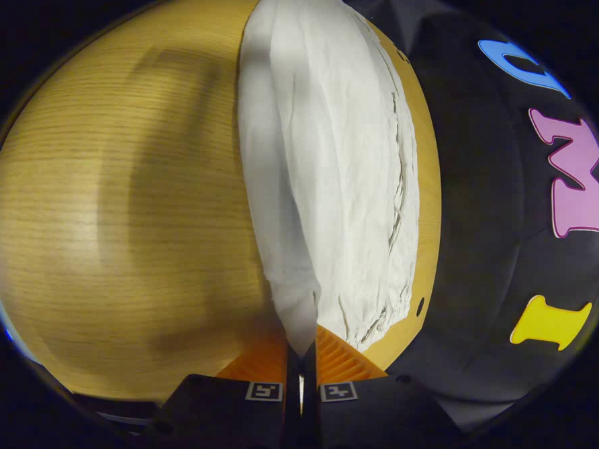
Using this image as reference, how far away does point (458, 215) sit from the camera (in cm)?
51.4

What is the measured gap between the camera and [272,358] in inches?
3.52

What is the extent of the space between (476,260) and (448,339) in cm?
31.1

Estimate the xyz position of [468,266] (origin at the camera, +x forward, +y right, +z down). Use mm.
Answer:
(473, 493, 132)

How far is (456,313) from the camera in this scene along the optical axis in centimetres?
48.2

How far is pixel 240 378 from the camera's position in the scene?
6.9 cm

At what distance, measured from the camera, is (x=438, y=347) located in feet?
1.622

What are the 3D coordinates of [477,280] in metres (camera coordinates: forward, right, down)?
(0.440, 0.512, 0.178)

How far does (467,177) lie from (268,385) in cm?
69.7

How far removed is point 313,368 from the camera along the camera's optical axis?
0.080 m

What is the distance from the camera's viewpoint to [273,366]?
8.2cm

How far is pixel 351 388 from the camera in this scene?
5.8 centimetres

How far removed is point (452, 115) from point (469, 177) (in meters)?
0.246

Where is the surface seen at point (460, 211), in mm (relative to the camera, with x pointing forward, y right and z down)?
(507, 476, -48)

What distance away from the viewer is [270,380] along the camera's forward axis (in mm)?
69

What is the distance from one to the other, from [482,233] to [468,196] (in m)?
0.129

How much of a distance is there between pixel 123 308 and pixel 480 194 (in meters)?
0.723
